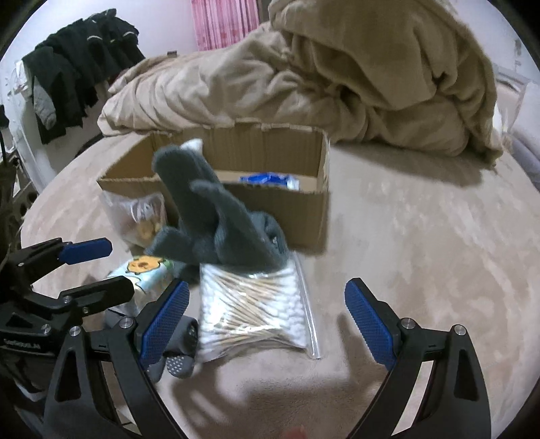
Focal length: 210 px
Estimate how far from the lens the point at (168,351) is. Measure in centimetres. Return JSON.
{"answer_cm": 12.5}
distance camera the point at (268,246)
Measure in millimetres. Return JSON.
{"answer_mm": 141}
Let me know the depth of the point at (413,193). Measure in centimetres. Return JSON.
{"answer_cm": 23.3}
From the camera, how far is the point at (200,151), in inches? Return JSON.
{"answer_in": 10.2}
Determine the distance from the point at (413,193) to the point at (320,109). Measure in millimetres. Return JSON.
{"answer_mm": 212}
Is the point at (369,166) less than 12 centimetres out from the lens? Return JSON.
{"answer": false}
